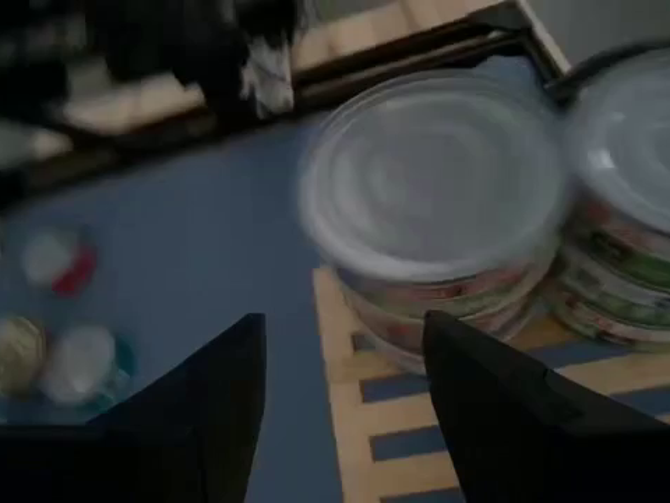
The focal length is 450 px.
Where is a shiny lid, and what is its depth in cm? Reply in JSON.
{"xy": [432, 193], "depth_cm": 14.8}
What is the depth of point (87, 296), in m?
0.528
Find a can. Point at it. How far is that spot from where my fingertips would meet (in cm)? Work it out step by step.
Where the fingertips would meet: at (344, 330), depth ≈ 10.9 cm
Can: at (88, 372), depth ≈ 43.5 cm
Forward = object depth − fingertip depth = 43.5 − 10.9 = 32.6 cm
Right of the fingertips ≈ -21.5 cm
Down from the fingertips ≈ 9.6 cm
Total distance = √(forward² + right² + down²) = √(32.6² + (-21.5)² + 9.6²) = 40.2 cm
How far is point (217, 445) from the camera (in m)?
0.069
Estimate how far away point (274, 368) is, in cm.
42.7
